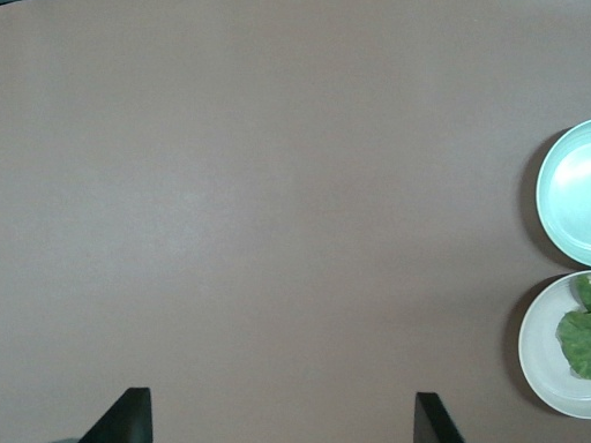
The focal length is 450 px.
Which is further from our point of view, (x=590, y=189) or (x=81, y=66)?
(x=81, y=66)

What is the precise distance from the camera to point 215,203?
1.995ft

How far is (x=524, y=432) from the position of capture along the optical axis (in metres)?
0.58

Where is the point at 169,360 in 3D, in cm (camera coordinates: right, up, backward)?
(-17.2, -19.0, -60.7)

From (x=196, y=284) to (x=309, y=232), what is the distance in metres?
0.17

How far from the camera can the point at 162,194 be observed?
61.2cm

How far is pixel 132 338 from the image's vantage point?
61.0cm

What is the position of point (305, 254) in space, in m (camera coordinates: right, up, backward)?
(0.014, -0.045, -0.602)

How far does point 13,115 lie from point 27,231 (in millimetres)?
157

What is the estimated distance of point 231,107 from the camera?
610 mm

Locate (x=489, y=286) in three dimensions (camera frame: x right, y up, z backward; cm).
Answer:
(26.3, -8.8, -59.1)

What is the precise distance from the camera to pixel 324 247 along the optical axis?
23.65 inches

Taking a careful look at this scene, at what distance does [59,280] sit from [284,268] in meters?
0.31

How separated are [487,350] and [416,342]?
9.9 cm

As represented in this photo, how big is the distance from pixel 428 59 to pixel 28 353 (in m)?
0.68

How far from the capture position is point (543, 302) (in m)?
0.58

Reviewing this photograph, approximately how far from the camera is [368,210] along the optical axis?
59.9cm

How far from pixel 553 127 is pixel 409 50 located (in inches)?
8.65

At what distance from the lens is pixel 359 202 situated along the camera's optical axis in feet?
1.97
